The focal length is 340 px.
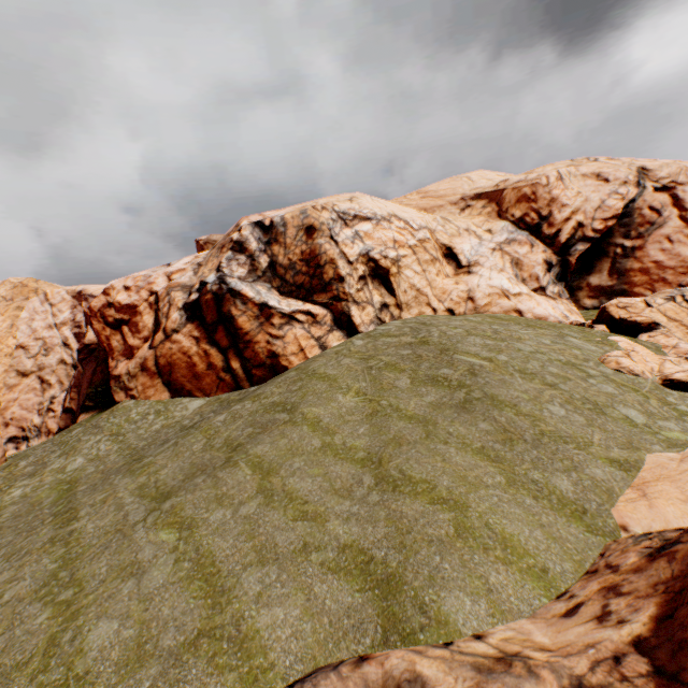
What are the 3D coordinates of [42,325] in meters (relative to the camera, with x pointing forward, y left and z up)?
(55.50, 48.65, 3.04)

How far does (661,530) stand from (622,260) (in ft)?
113

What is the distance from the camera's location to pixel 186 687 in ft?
22.5

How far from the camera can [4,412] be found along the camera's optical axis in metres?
52.3

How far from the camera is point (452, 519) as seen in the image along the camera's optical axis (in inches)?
380

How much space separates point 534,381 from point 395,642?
13.0m

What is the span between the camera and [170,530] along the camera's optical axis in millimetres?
11328

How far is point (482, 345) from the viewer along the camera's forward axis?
1998 cm

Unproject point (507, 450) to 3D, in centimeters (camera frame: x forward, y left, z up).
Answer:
(1253, -597, -390)

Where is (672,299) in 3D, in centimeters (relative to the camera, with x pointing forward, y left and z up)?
(2412, -2303, 313)

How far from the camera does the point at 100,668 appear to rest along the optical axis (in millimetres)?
7625

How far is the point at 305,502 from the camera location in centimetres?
1139

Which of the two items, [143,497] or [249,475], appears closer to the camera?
[249,475]

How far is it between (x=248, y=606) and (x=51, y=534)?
10507 mm

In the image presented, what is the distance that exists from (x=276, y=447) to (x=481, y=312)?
22.6 meters

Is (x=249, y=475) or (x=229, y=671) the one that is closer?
(x=229, y=671)

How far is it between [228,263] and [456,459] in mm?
22871

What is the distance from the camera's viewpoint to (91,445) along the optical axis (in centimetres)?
2364

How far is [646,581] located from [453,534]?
4.00 m

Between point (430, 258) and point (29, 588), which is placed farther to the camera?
point (430, 258)

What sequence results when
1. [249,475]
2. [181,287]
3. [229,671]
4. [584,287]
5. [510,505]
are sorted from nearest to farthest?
[229,671]
[510,505]
[249,475]
[181,287]
[584,287]

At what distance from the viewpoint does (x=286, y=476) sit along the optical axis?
1275 centimetres

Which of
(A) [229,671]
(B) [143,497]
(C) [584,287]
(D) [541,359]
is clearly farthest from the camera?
(C) [584,287]
